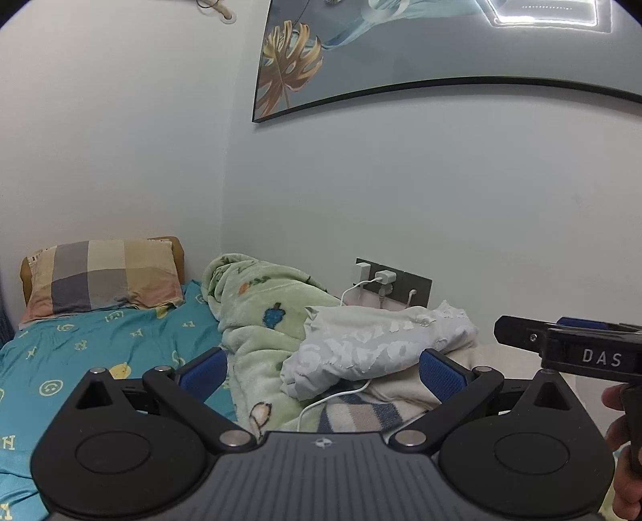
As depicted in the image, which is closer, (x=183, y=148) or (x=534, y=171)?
(x=534, y=171)

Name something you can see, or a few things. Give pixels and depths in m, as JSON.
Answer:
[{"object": "bed", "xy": [100, 341], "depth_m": 0.683}]

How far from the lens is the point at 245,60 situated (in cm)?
126.7

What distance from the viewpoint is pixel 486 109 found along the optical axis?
530 millimetres

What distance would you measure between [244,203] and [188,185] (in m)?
0.341

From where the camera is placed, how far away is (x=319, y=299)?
0.613 metres

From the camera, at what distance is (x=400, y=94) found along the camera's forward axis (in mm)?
689

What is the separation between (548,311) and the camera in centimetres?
49.6

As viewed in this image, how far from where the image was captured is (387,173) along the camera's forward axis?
77.2 centimetres

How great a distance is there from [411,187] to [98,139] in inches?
54.59

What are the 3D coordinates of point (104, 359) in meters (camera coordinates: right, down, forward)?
(-0.570, 0.205, 0.607)

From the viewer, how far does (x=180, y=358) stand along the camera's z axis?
707 millimetres

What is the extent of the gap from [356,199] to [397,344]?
0.587 meters

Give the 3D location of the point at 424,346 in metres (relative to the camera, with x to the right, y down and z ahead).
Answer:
(0.133, 0.087, 0.373)

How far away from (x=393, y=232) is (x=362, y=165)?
22.4cm

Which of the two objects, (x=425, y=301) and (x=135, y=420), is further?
(x=425, y=301)

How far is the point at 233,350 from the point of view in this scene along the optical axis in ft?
2.000

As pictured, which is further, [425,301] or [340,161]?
[340,161]
